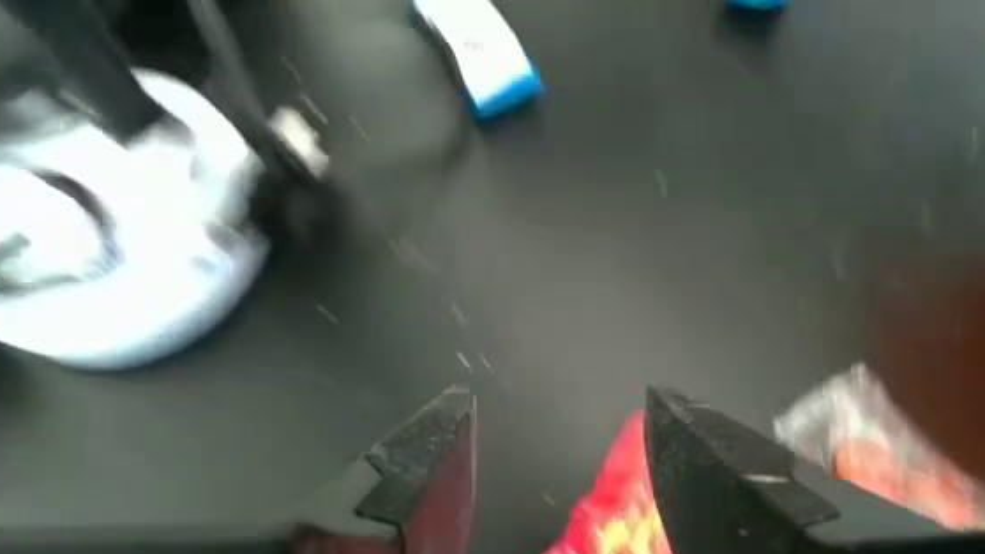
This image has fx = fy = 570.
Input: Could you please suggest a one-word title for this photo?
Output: Gripper
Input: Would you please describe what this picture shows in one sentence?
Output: A slightly blurry view looks past two dark gripper jaws at a dark surface holding a white rounded object, a blue and white item, a bright red and yellow item, and something in clear and orange wrapping.
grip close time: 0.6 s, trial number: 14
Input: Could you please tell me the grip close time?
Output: 0.6 s
Input: How far laterally do the gripper fingers have to travel to be aligned with the red packet at (609,547)? Answer in m. Number only. Use signs: + is left.
Output: -0.02
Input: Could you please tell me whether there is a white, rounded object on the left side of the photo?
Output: Yes, there is a white, rounded object on the left side.
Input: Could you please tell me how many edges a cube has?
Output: A cube has twelve edges.
